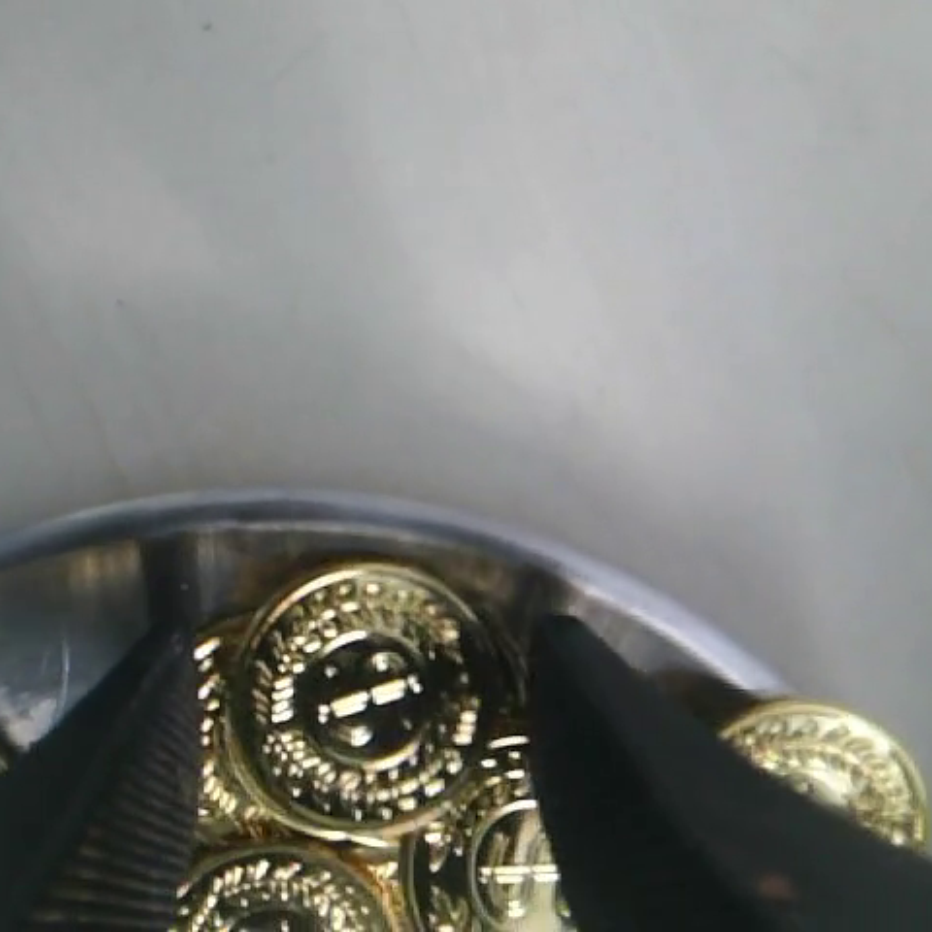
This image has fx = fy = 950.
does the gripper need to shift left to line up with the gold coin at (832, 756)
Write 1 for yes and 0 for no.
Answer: 0
